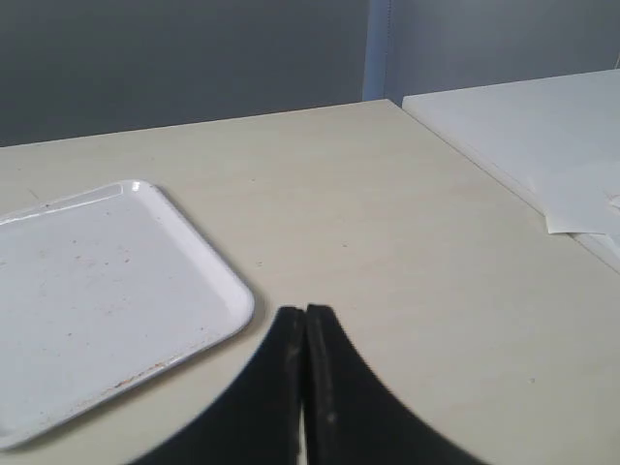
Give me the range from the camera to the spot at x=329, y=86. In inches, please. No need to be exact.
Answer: About 39 in from the camera.
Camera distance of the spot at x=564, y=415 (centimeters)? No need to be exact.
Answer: Roughly 29 cm from the viewpoint.
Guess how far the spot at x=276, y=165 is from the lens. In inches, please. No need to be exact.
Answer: 22 in, roughly.
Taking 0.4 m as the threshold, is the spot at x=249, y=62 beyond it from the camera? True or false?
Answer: True.
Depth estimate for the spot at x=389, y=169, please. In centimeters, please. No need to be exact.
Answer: Roughly 54 cm from the viewpoint.
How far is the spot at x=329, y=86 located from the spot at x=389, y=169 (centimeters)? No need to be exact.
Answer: Close to 49 cm.
